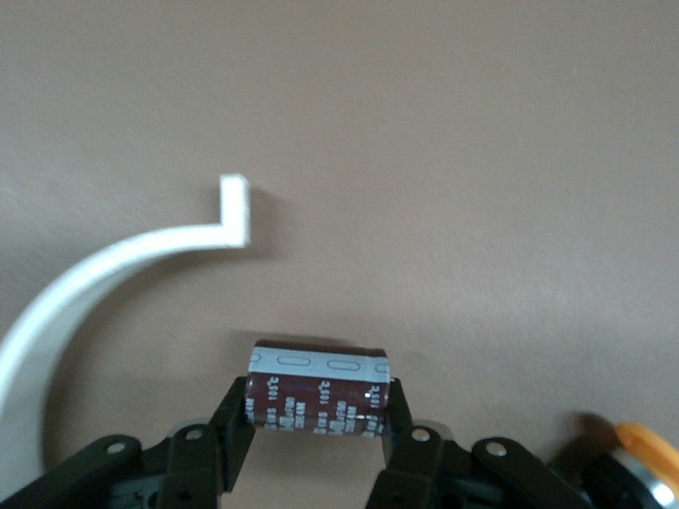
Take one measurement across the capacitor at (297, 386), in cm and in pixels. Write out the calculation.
Physical size ~ 4.5 cm
Endpoints: (247, 382), (388, 395)
Apparent size = sqrt((388 - 247)**2 + (395 - 382)**2) = 142 px
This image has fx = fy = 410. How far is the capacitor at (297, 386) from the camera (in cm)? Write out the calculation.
Distance from the camera = focal length * physical size / apparent size = 410 * 4.5 / 142 = 13.0 cm
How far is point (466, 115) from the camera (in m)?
0.178
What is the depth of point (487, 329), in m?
0.172
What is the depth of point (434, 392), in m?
0.169
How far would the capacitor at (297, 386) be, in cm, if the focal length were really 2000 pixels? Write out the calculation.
Distance from the camera = focal length * physical size / apparent size = 2000 * 4.5 / 142 = 63.4 cm
